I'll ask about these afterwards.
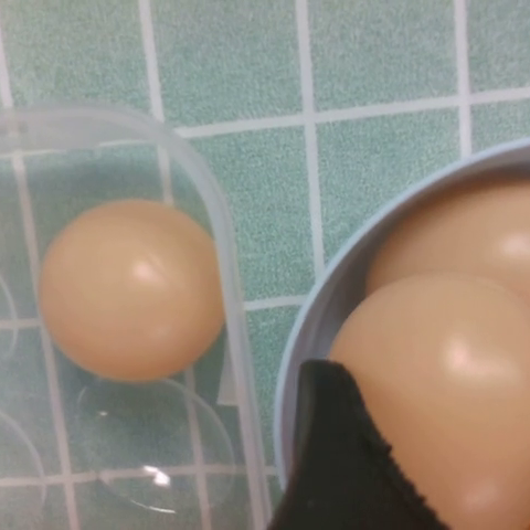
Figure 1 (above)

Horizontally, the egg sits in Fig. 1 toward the left.
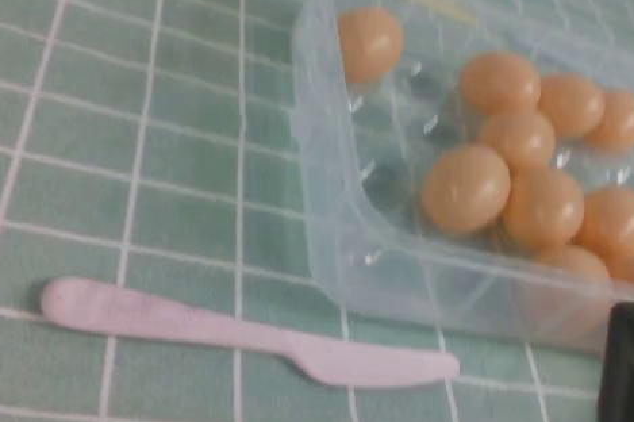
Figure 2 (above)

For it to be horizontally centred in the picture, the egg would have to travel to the left.
